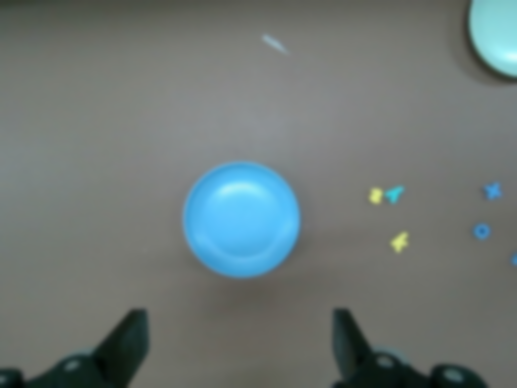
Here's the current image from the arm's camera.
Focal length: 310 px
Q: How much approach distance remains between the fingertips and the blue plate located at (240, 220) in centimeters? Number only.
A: 38.8
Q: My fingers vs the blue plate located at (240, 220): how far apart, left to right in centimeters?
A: left by 2.5
